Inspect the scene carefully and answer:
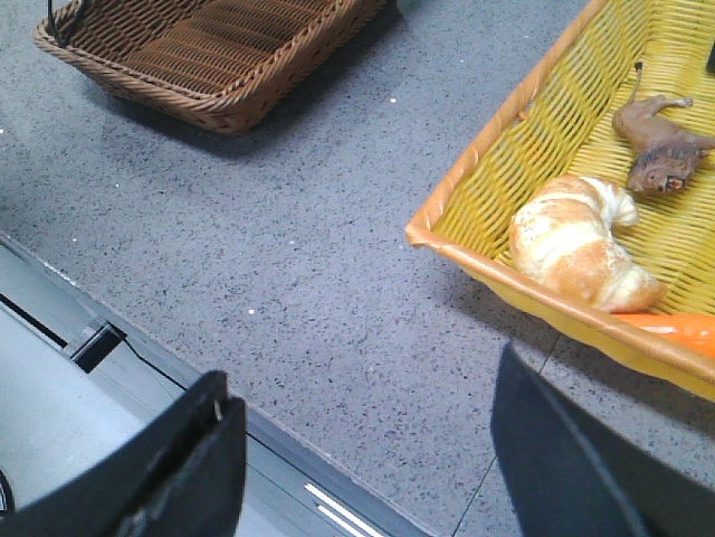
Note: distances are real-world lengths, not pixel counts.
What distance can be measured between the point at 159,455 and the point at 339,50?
52.3 cm

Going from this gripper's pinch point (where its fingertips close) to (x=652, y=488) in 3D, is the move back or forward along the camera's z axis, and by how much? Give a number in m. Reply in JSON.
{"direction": "back", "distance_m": 0.048}

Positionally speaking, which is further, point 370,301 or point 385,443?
point 370,301

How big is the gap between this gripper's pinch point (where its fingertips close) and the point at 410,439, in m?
0.205

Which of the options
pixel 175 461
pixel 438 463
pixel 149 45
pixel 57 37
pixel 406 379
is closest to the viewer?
pixel 175 461

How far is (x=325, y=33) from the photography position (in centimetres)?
46.6

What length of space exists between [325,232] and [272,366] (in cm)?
11.2

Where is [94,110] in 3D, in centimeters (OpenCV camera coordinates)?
(-24.6, -13.8, 52.6)

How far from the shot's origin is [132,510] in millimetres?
67

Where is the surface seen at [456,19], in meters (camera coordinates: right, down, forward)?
(0.105, -0.242, 0.570)

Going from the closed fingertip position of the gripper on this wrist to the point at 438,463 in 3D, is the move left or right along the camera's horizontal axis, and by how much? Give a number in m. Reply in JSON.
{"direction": "right", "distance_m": 0.042}

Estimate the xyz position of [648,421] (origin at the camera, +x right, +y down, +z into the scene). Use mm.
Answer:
(160, 90, 301)

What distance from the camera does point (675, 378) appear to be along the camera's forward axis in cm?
26.7

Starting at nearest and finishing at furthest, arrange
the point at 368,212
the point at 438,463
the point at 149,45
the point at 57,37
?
the point at 438,463 → the point at 368,212 → the point at 57,37 → the point at 149,45

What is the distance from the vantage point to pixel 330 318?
0.360 m

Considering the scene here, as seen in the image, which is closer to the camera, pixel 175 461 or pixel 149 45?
pixel 175 461

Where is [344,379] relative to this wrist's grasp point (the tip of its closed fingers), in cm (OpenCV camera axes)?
(-0.9, 4.3, 21.6)

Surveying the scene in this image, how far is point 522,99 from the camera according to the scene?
1.267ft

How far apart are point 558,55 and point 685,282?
0.185m

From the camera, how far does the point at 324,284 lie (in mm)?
378

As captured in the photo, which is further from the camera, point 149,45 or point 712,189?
point 149,45

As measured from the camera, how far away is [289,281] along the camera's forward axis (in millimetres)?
382

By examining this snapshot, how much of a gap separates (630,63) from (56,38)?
49.4 centimetres

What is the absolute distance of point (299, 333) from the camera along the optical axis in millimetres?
355

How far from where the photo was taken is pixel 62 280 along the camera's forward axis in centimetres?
40.6

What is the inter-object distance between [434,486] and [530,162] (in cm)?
22.3

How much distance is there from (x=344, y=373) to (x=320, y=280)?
0.073 meters
